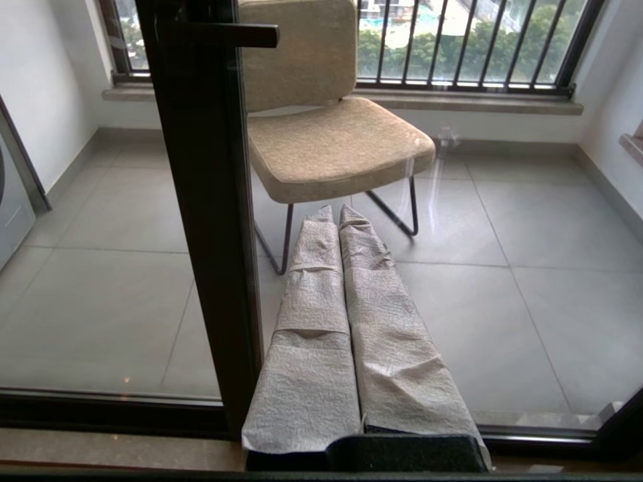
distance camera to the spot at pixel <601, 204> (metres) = 1.9
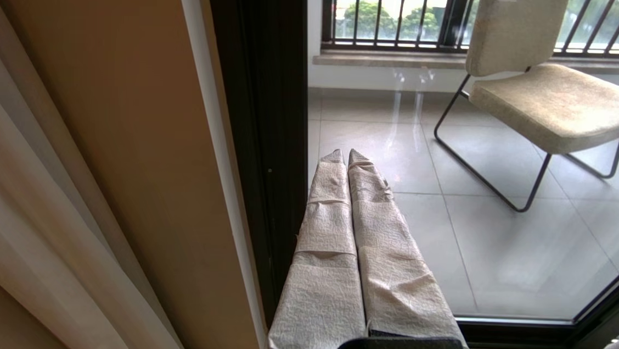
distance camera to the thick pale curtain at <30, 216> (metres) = 0.4
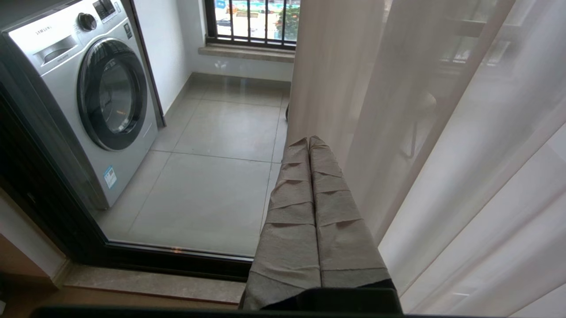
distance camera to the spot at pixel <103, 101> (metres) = 1.2
